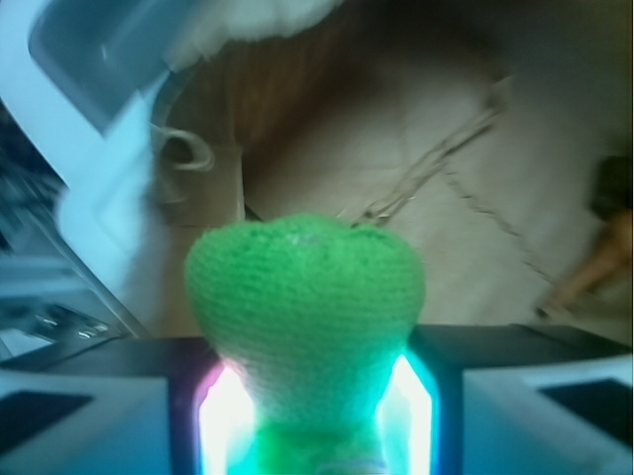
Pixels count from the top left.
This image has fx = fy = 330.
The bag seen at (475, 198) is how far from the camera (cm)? I'd estimate 17.9 centimetres.
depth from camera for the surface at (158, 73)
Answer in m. Close to 0.207 metres.
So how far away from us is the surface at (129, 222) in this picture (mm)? That's 199 millimetres.
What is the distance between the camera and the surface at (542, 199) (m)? Looks like 0.174 metres.
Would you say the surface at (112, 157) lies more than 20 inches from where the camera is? No.
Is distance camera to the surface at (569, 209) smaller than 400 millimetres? Yes.
